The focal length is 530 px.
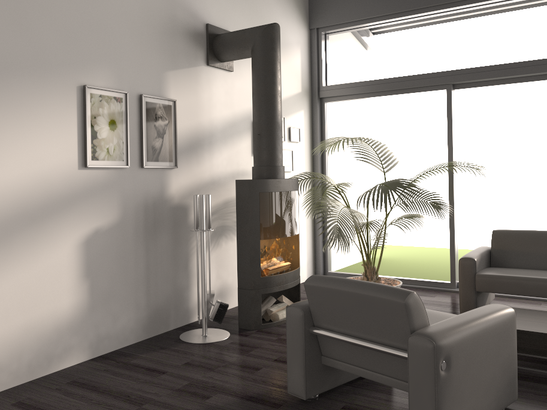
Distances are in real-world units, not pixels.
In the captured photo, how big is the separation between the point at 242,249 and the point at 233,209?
2.75 ft

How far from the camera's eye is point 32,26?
3.31 metres

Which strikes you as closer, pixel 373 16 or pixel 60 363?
pixel 60 363

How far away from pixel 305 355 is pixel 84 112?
221 cm

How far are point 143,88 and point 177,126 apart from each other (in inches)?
18.7

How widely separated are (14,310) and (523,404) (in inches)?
118

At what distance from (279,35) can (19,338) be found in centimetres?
313

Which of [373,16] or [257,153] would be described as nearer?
[257,153]

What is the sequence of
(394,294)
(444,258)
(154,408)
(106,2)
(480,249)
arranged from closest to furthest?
(394,294), (154,408), (106,2), (480,249), (444,258)

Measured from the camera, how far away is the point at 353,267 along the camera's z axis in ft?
24.2

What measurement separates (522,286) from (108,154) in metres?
3.39

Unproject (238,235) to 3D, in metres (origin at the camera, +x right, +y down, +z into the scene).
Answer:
(-0.29, 0.26, 4.43)

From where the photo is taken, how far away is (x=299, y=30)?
625cm

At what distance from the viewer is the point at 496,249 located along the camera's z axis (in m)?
5.05

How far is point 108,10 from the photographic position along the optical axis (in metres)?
3.83

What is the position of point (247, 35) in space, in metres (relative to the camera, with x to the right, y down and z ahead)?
(-0.23, -1.50, 4.62)

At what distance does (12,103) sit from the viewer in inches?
127

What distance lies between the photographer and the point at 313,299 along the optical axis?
2915 mm

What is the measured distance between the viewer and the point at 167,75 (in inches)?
172

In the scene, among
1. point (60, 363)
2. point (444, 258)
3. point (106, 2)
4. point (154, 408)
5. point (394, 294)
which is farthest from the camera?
point (444, 258)

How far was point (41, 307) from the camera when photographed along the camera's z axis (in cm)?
343

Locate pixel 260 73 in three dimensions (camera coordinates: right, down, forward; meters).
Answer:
(-0.11, -1.14, 4.56)
